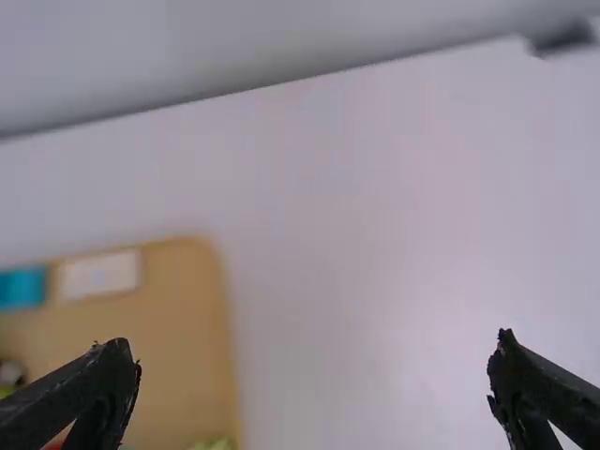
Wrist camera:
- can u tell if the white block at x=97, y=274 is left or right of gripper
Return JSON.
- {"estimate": "left"}
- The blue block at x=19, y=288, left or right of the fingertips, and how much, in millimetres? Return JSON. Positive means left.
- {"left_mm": 237}
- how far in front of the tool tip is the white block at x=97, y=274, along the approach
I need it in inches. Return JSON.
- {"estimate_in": 7.4}
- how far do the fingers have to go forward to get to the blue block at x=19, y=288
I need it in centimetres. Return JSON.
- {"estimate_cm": 17.5}
